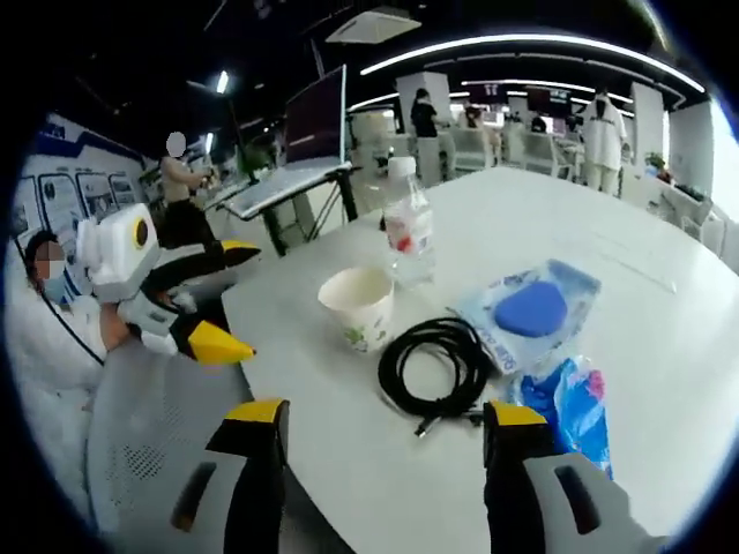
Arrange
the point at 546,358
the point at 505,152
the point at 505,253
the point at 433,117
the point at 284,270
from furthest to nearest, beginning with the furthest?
the point at 505,152
the point at 433,117
the point at 284,270
the point at 505,253
the point at 546,358

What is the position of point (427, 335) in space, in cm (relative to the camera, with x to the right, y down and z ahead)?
(5.0, 5.2, 25.9)

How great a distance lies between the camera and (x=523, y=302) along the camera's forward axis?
27.1cm

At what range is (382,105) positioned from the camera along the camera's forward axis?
3882mm

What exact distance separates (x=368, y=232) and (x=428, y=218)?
10.08 inches

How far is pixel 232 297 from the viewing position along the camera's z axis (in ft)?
1.374

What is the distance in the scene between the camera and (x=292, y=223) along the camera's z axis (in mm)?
2046

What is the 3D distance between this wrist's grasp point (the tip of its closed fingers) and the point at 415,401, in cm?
8.9

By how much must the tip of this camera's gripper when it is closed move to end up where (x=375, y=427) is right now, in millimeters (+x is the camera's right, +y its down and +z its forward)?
(-17, 73, 70)

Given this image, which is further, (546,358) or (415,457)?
(546,358)

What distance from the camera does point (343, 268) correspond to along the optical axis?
424 millimetres

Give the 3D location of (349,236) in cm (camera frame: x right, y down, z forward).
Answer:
(-7.2, -11.4, 53.0)

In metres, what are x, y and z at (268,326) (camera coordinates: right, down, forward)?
(-0.169, 0.057, 0.334)

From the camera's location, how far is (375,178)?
13.371ft

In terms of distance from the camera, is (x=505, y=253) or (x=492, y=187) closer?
(x=505, y=253)

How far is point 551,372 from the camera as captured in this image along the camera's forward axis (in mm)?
180

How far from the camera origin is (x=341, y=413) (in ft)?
0.702

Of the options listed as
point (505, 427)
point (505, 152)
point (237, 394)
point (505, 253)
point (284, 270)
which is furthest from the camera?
point (505, 152)

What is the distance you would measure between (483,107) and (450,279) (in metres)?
3.563

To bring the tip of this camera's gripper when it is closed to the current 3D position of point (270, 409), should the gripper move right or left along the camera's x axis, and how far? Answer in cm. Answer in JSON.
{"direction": "left", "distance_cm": 5.7}

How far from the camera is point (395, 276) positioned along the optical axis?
0.380 meters

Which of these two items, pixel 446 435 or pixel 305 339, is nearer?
pixel 446 435

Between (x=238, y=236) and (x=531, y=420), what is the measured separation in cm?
177.9

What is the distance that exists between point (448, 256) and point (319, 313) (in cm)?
22.9

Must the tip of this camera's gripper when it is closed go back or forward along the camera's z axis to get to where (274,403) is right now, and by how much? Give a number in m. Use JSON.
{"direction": "back", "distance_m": 0.039}

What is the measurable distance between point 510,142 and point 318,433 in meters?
3.874

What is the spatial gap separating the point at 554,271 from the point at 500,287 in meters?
0.099
